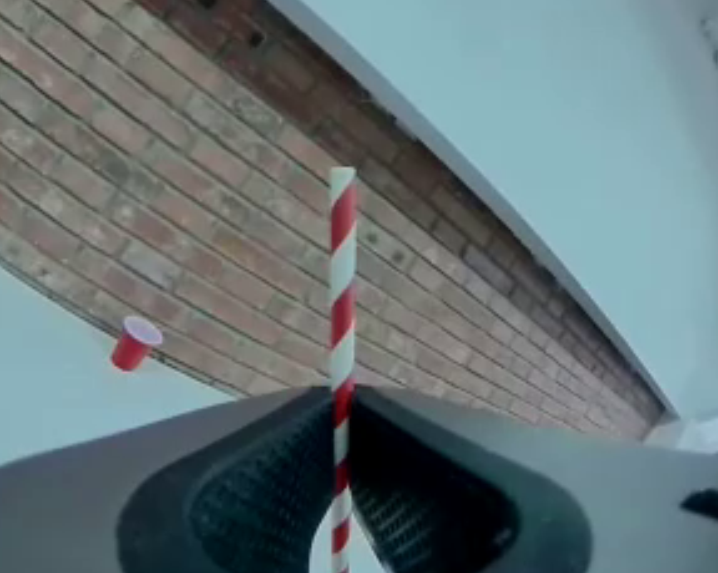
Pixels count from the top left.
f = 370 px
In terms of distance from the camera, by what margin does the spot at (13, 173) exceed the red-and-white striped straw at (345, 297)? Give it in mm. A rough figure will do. 415
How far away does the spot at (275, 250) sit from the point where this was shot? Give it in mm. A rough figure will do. 794
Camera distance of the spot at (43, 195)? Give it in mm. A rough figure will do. 562
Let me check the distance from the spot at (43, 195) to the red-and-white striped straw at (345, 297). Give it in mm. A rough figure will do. 758
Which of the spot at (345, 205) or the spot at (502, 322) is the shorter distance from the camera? spot at (345, 205)
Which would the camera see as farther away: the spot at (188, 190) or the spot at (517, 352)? spot at (517, 352)
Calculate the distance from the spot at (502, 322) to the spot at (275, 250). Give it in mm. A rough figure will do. 769
